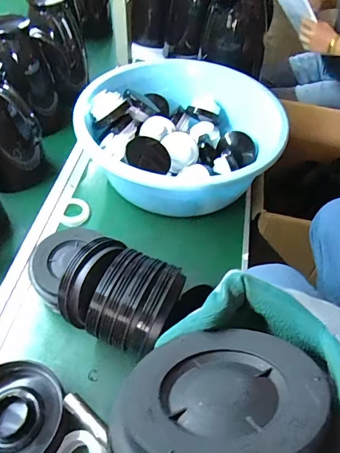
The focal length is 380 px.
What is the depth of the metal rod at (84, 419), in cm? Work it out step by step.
Edge pixels: (65, 396), (107, 440)
Real span ≈ 6.8 cm
Span in pixels = √((107 - 65)² + (440 - 396)²) = 61 px
Depth = focal length × real span / span in pixels = 380 × 6.8 / 61 = 42.4 cm
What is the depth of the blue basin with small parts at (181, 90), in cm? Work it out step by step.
Edge pixels: (73, 129), (289, 129)
Real span ≈ 41.1 cm
Span in pixels = 289 - 73 = 216 px
Depth = focal length × real span / span in pixels = 380 × 41.1 / 216 = 72.3 cm
